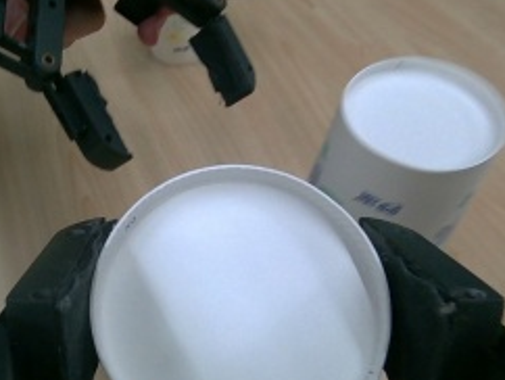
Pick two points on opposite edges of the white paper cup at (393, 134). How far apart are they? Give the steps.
Real size ≈ 5.3 cm
Edge pixels: (339, 107), (481, 178)
Size in the image = √((481 − 339)² + (178 − 107)²) = 159 px
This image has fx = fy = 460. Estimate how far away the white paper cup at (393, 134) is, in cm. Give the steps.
Distance from the camera = focal length × real size ÷ size in the image = 460 × 5.3 ÷ 159 = 15.3 cm
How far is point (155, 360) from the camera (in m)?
0.079
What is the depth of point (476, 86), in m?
0.164
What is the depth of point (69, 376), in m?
0.072
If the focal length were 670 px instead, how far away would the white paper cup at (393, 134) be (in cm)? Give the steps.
Distance from the camera = focal length × real size ÷ size in the image = 670 × 5.3 ÷ 159 = 22.3 cm
